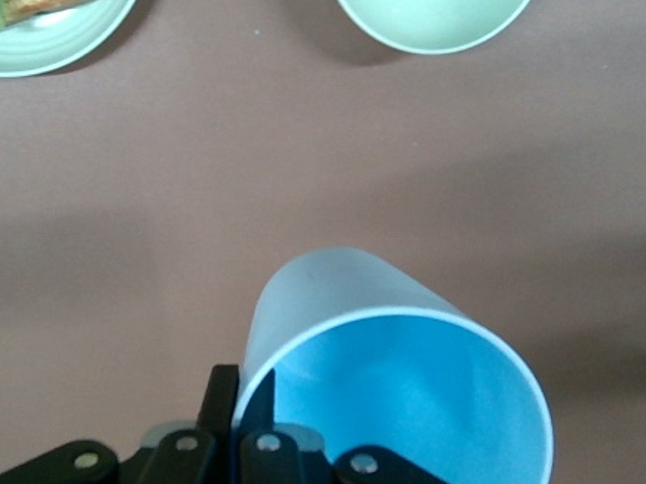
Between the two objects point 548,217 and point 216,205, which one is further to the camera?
point 548,217

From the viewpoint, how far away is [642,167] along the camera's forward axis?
0.441 metres

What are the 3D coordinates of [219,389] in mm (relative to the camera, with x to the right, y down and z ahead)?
(-26, 37, 146)

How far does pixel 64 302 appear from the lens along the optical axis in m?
0.419

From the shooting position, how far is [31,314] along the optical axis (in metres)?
0.418

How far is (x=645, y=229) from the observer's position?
1.497ft

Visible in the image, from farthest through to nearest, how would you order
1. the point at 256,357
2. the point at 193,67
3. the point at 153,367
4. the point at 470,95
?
the point at 153,367
the point at 470,95
the point at 193,67
the point at 256,357

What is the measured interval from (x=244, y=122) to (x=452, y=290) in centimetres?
20.3

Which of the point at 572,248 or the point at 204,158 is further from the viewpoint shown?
the point at 572,248

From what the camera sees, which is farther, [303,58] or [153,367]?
[153,367]

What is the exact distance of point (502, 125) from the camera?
1.372ft

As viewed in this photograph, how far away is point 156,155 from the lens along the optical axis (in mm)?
394

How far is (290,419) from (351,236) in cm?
23.7

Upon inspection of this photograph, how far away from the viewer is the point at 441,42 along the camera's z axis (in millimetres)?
356

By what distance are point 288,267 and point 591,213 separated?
0.329m

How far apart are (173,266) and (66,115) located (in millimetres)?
131

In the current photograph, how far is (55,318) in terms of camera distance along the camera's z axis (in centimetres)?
42.2

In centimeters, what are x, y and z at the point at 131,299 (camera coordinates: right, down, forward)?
(-14.3, 4.3, 42.4)

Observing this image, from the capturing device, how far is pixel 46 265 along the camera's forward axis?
16.08 inches

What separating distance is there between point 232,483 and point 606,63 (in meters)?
0.401

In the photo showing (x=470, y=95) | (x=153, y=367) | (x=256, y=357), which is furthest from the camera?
(x=153, y=367)

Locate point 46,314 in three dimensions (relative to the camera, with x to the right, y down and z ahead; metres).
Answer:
(-0.207, 0.054, 0.420)

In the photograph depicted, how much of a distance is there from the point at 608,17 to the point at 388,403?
336 millimetres
